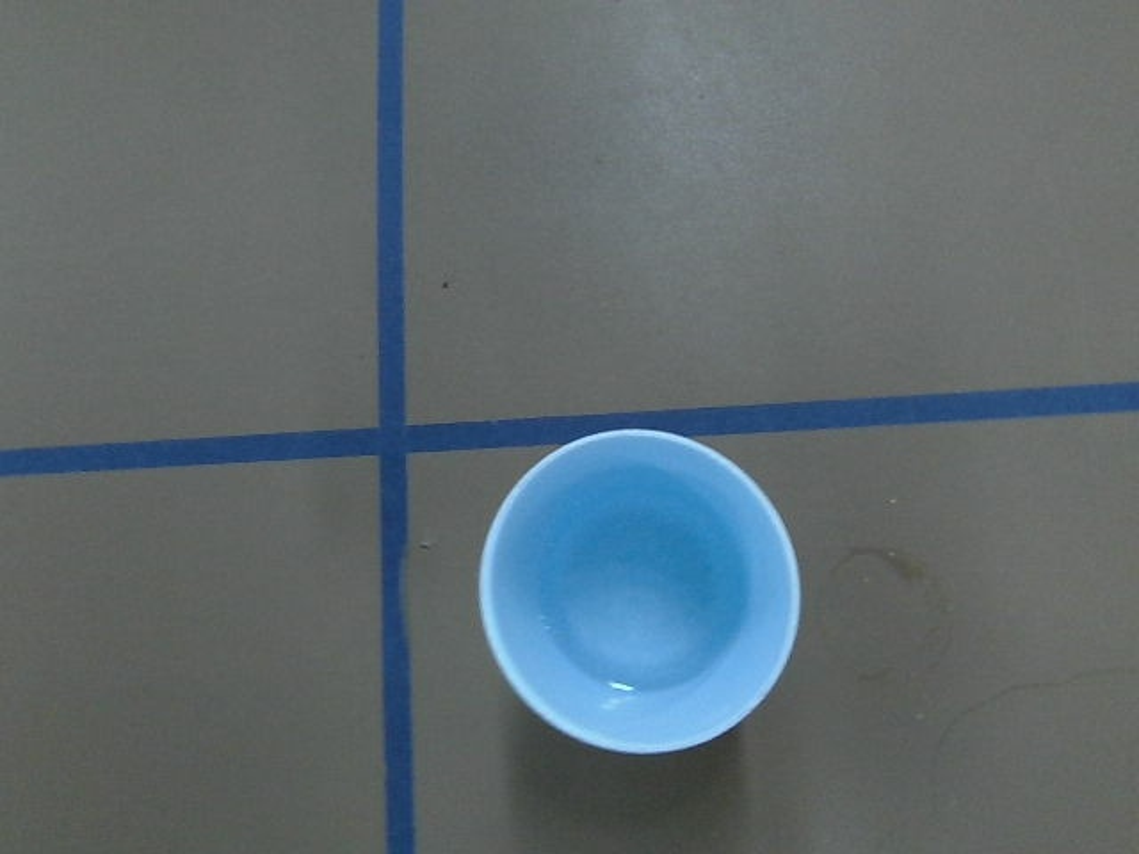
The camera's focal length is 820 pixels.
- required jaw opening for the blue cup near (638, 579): 0.086 meters
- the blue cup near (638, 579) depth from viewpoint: 0.273 meters
